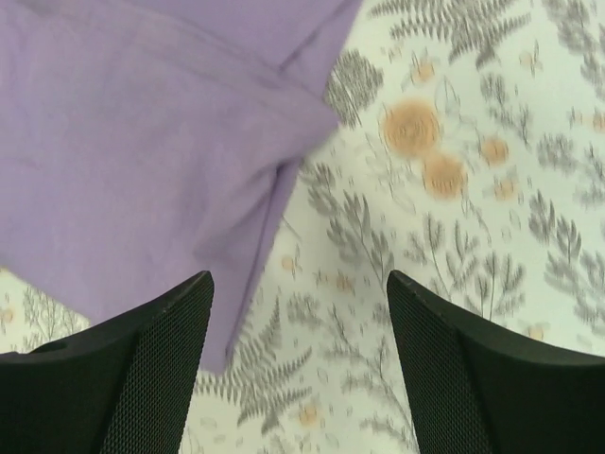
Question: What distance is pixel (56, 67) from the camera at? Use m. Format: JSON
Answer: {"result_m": 0.296}

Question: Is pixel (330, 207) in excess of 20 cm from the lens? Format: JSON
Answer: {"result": true}

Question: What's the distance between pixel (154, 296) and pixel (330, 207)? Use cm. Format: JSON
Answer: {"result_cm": 14.7}

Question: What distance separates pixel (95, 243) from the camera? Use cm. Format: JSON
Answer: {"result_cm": 28.6}

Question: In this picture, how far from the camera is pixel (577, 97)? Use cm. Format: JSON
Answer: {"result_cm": 24.3}

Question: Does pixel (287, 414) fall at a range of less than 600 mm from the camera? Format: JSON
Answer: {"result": true}

